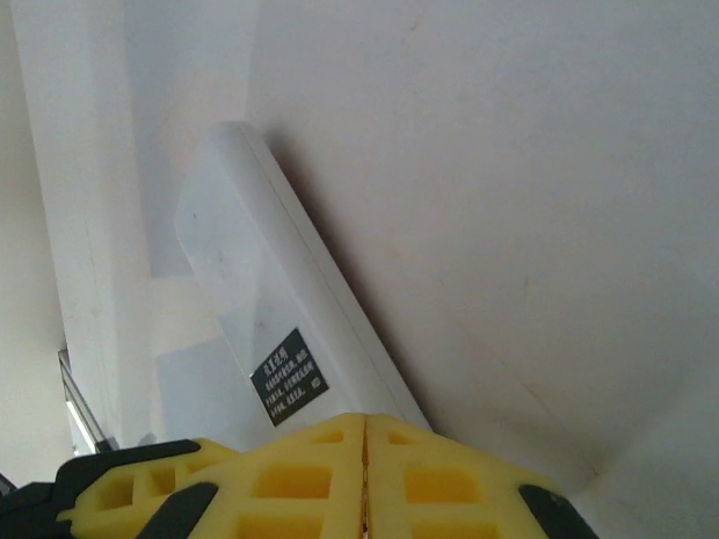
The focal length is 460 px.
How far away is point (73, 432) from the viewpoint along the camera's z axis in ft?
2.033

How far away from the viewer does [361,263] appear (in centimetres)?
12.2

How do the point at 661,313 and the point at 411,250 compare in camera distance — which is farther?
the point at 411,250

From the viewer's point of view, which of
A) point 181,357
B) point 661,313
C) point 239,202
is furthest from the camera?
point 181,357

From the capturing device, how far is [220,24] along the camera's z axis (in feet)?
0.514

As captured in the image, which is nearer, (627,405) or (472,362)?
(627,405)

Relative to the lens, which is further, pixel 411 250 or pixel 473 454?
pixel 411 250

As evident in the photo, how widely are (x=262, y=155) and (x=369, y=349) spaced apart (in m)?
0.062

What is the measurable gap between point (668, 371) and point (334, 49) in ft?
0.334

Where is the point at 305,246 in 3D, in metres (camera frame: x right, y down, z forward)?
(-0.014, -0.006, 0.118)

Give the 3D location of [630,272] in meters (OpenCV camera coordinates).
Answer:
(0.044, 0.001, 0.073)

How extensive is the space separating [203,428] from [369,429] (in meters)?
0.185

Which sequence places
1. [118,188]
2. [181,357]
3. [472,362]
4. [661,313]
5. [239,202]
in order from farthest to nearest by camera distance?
[118,188], [181,357], [239,202], [472,362], [661,313]

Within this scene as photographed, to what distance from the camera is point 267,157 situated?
12.9cm

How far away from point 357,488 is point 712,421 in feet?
0.178

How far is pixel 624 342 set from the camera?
0.247 feet

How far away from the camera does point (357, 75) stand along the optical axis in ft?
0.367

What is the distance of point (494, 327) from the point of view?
94 mm

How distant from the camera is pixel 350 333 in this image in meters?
0.109

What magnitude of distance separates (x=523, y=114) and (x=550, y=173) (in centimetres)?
1.2

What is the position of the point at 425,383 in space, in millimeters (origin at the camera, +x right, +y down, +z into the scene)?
(16, 28, 112)

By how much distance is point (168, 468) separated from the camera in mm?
138

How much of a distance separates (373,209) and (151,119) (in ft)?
0.523
